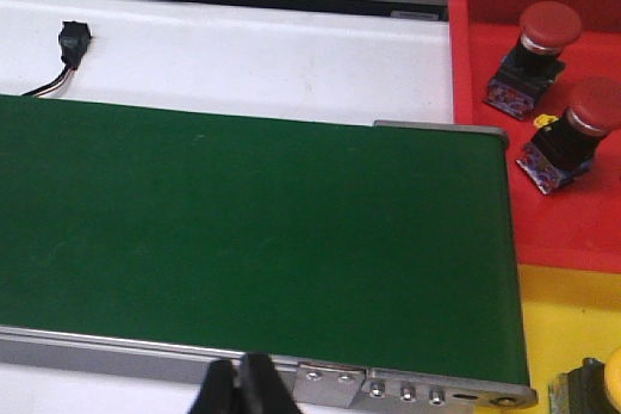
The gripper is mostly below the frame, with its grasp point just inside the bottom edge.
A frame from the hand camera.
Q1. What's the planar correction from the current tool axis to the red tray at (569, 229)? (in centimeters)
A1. 22 centimeters to the right and 6 centimeters down

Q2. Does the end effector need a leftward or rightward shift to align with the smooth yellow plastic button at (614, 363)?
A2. right

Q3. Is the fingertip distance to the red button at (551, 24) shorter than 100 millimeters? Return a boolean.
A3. false

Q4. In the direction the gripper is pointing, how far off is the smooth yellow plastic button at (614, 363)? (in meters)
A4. 0.14 meters

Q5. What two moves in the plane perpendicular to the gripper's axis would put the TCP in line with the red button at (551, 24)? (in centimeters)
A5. 20 centimeters to the right and 7 centimeters up

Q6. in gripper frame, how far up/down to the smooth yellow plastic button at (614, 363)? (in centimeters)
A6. 8 centimeters down

